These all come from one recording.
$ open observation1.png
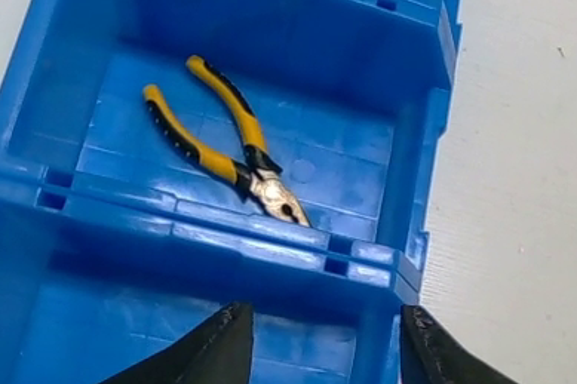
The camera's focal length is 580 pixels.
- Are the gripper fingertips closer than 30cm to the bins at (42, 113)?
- yes
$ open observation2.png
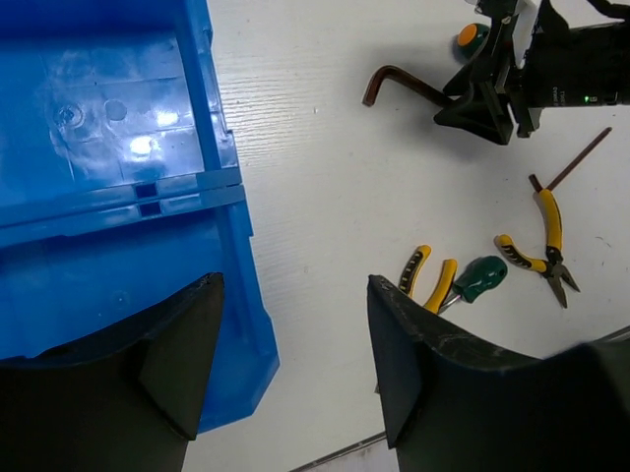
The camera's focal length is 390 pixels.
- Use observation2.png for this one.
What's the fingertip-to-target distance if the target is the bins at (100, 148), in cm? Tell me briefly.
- The separation between the fingertips and the bins at (100, 148) measures 24cm.
